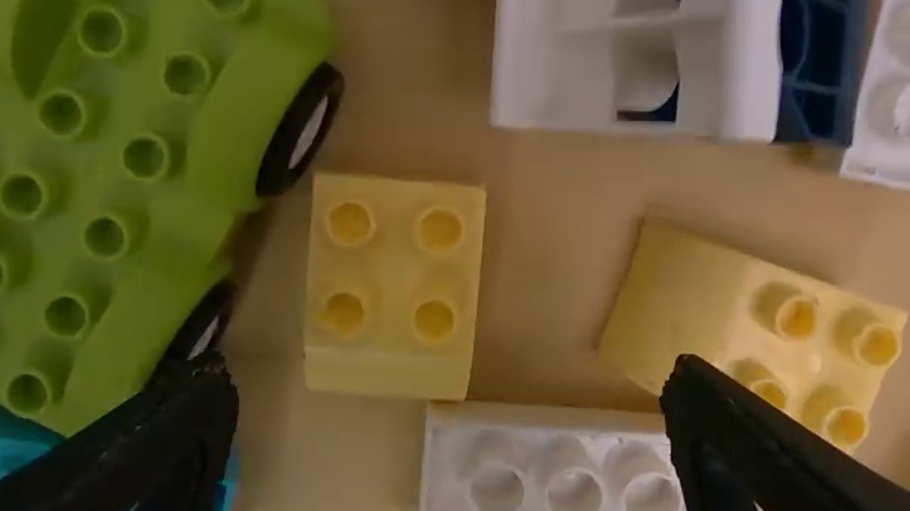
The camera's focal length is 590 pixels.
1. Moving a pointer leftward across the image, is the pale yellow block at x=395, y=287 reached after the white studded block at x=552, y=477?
Yes
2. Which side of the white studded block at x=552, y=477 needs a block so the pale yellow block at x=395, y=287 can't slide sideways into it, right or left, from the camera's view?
Left
